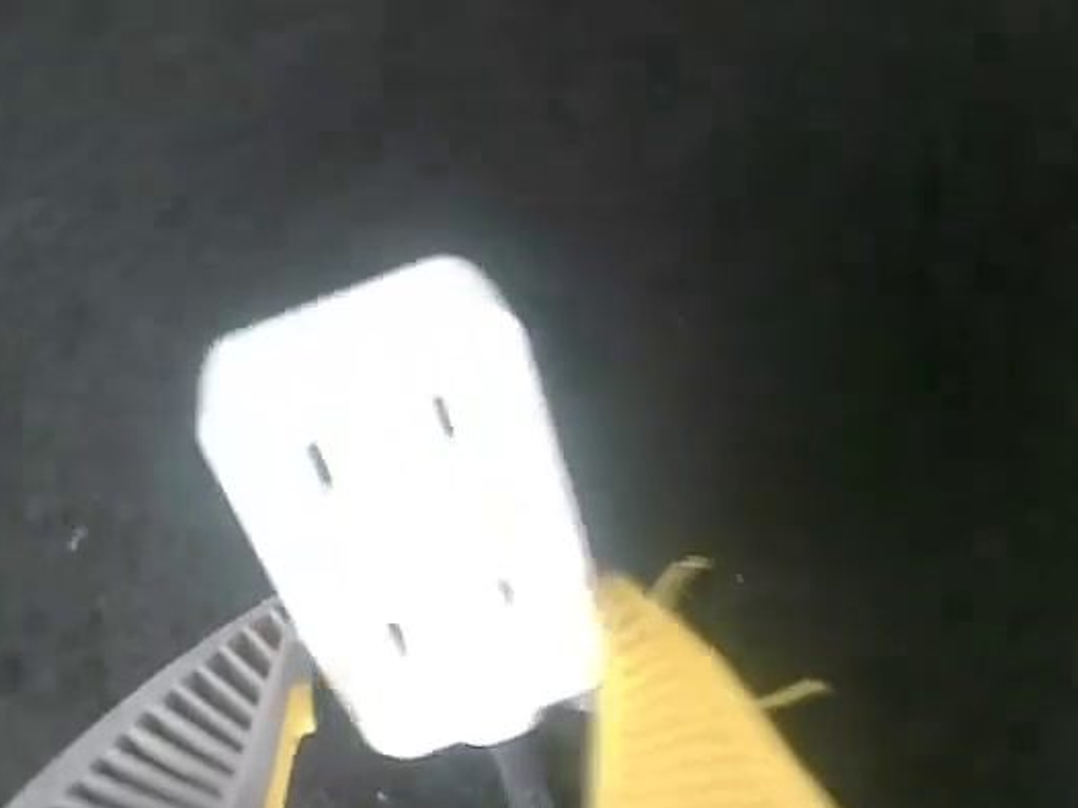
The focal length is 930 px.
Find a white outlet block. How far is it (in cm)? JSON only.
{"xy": [378, 441], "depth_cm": 9.8}
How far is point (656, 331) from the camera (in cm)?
10.3
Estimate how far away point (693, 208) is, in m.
0.097
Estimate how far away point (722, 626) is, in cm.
12.2
